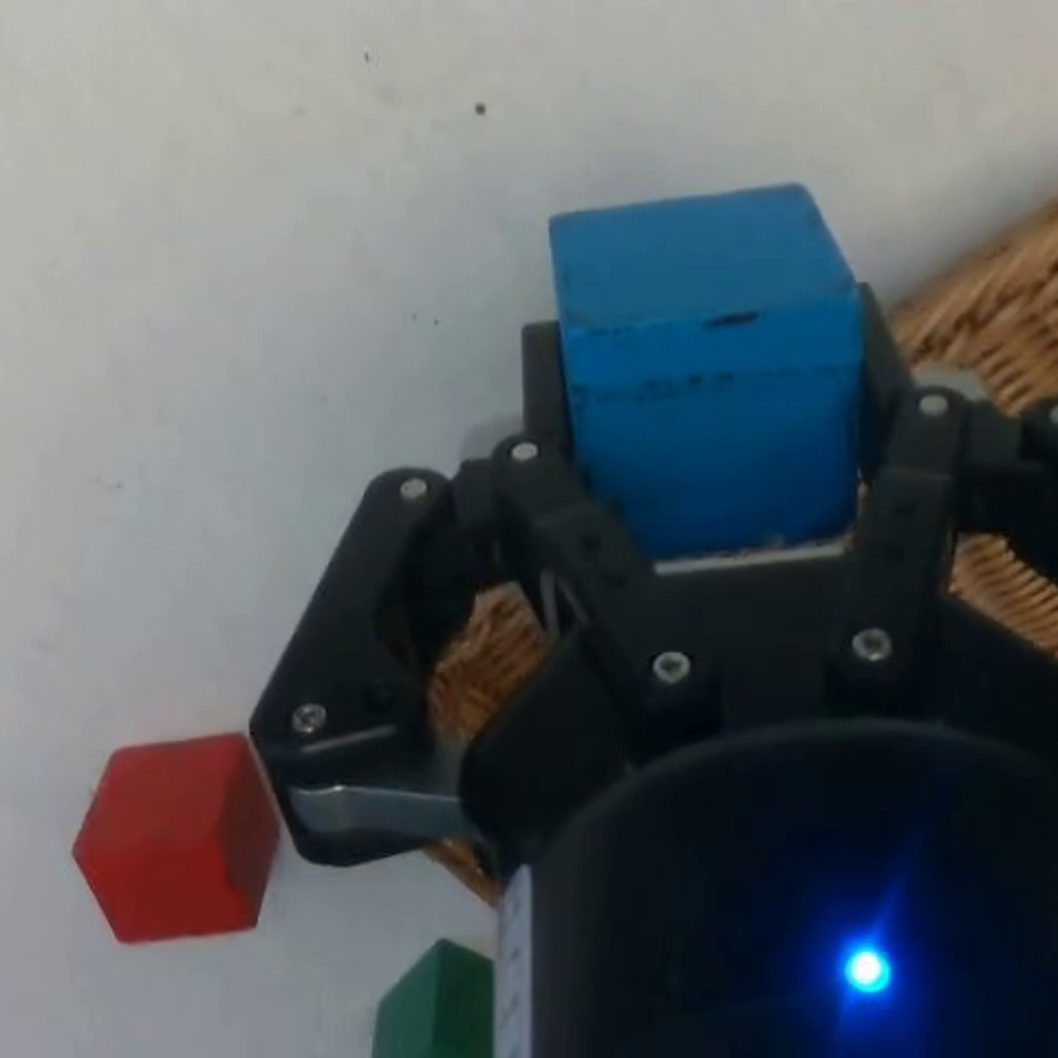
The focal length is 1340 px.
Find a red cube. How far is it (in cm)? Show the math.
Location: (177, 838)
Edge pixels: (163, 744), (188, 936)
Span in pixels = √((188 - 163)² + (936 - 744)²) = 194 px
Real span ≈ 6.7 cm
Distance = focal length · real span / span in pixels = 1340 · 6.7 / 194 = 46.3 cm
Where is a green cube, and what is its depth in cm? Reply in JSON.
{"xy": [441, 1010], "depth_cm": 51.7}
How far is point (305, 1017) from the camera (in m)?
0.57
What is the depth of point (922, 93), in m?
0.35
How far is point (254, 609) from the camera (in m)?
0.45
